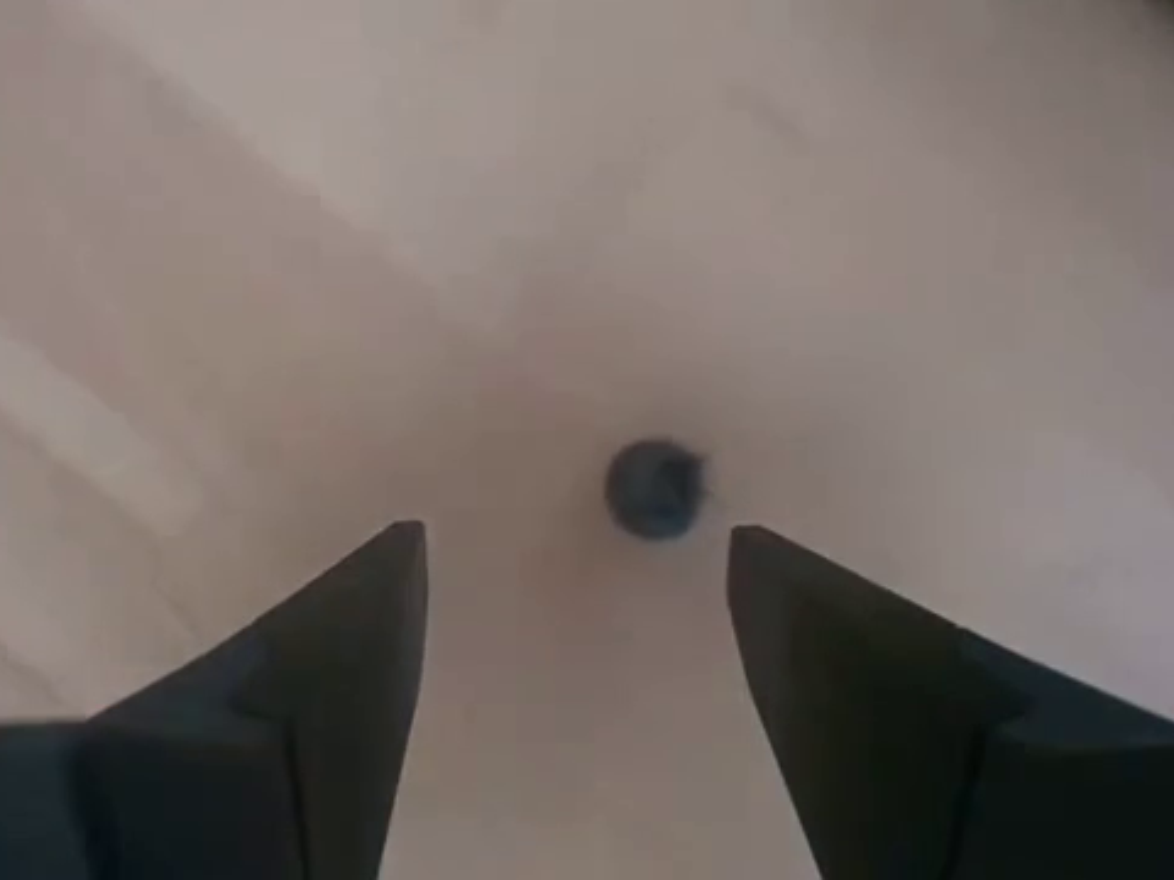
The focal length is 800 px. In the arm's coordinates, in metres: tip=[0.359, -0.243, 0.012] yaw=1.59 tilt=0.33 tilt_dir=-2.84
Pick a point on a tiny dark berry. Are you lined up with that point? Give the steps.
Tiny dark berry: pixel (656, 490)
Where the gripper would land: (589, 553)
Gap right in the image ≈ 0.010 m
Gap up in the image ≈ 0.011 m
Image right, in the arm's axes = (cos(yaw), sin(yaw)) = (cos(1.59), sin(1.59)) = (-0.019, 1.000)
Image up, in the arm's axes = (-sin(yaw), cos(yaw)) = (-1.000, -0.019)
Move = gap right · image right + gap up · image up = 0.010 · (-0.019, 1.000) + 0.011 · (-1.000, -0.019) = (-0.011, 0.010) m
Goal = tip + move = (0.359, -0.243) + (-0.011, 0.010) = (0.348, -0.233) m
Length of the move = √((-0.011)² + 0.010²) = 0.015 m
Lined up (within 0.02 m)? 0.015 < 0.02, so yes
